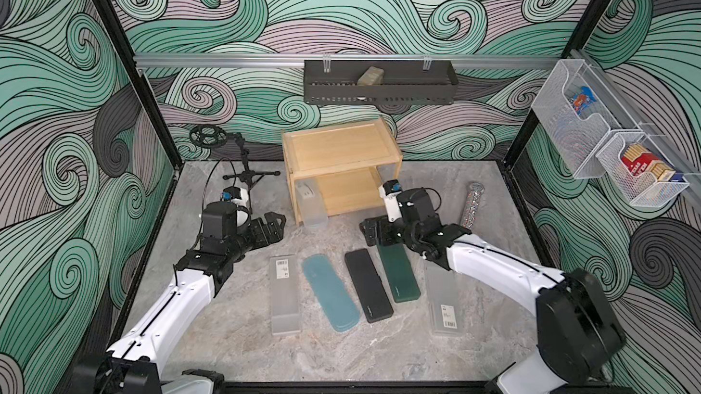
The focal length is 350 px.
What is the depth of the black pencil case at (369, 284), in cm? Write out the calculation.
Opposite edges: (357, 249), (381, 318)
True span ≈ 19.4 cm
Apparent span = sqrt((381 - 357)^2 + (318 - 249)^2) = 73 px
Distance from the camera = focal length * true span / apparent span = 350 * 19.4 / 73 = 93.0 cm
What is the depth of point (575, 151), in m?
0.830
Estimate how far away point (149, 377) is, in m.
0.400
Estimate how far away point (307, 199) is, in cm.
109.2
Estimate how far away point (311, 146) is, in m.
0.987
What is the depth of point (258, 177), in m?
1.145
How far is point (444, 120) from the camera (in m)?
1.153
